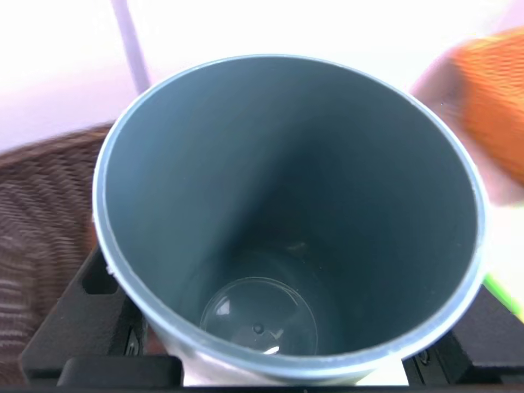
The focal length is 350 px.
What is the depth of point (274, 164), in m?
0.124
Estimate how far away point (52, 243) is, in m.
0.342
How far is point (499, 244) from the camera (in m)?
0.336
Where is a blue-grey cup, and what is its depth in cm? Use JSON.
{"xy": [288, 190], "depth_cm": 13.3}
